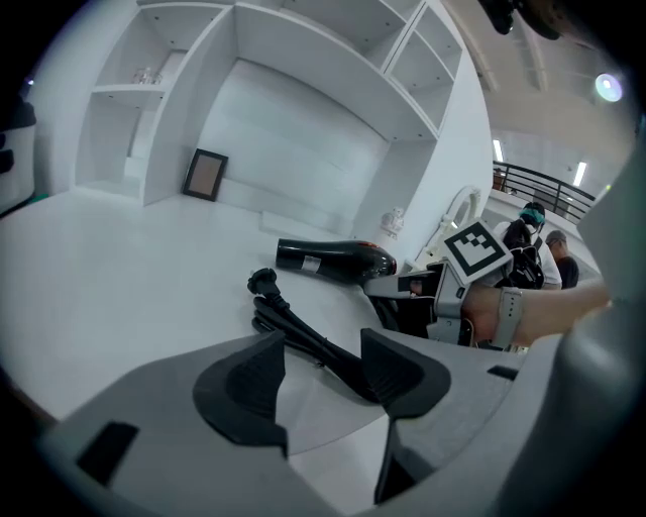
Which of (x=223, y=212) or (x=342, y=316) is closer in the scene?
(x=342, y=316)

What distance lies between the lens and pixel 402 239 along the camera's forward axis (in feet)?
2.995

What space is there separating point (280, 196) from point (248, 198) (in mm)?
113

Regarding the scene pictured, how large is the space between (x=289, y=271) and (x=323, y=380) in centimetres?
17.8

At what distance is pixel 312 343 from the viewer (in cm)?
11.4

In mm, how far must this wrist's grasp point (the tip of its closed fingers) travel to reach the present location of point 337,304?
125

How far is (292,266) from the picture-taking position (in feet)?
0.779

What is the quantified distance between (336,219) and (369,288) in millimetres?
494

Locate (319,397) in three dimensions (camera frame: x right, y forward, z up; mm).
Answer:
(-4, 98, -114)

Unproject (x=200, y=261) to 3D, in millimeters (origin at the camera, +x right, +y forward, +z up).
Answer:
(-173, 179, -5)

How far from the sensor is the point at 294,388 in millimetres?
99

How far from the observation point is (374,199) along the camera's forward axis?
0.609m

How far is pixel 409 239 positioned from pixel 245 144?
1.023 m

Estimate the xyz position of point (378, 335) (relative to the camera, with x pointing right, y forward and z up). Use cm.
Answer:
(3.1, 7.9, -4.5)

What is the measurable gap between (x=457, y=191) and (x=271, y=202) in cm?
135.6

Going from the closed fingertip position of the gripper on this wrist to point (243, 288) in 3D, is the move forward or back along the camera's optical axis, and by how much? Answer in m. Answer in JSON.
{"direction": "forward", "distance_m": 0.068}

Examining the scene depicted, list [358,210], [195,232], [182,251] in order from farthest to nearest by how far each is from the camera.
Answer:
[358,210] → [195,232] → [182,251]

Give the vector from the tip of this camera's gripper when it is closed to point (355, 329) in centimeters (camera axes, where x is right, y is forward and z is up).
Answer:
(3.6, 8.5, -4.6)

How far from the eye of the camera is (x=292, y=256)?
9.06 inches

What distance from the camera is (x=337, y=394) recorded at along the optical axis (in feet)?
0.344

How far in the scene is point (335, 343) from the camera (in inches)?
6.29

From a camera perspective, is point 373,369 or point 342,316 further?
point 342,316

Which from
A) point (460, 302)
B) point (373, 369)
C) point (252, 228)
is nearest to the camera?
point (373, 369)

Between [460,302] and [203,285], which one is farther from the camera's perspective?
[203,285]

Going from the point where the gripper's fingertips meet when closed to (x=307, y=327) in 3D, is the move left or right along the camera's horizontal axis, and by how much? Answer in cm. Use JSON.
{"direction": "left", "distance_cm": 2.2}

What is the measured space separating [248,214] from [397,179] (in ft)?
1.821

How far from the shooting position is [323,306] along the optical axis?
0.704ft
